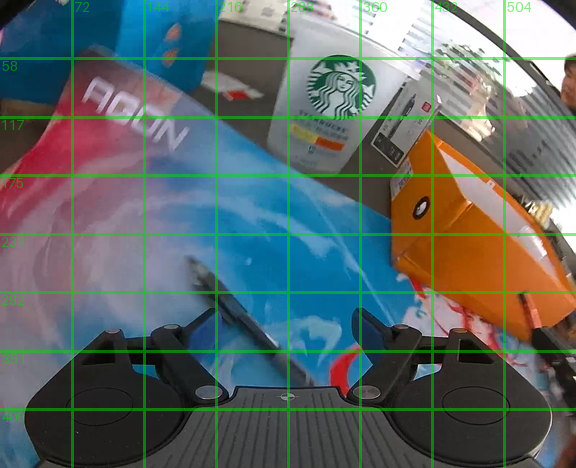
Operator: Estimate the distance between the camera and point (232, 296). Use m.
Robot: 0.169 metres.
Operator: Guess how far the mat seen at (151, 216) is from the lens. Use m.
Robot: 0.193 metres.
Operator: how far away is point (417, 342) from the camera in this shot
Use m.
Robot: 0.085 metres.
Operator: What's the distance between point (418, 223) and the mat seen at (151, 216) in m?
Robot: 0.238 metres.
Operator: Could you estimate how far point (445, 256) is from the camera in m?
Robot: 0.221 metres.
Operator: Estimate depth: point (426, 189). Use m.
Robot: 0.248 metres.
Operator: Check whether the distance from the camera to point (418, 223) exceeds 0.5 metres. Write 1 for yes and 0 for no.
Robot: 0
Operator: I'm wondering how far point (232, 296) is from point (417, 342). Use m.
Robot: 0.119 metres.
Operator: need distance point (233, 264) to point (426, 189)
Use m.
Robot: 0.204 metres.
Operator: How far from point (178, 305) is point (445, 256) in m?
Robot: 0.228 metres.
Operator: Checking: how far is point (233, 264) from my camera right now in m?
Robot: 0.193 metres.
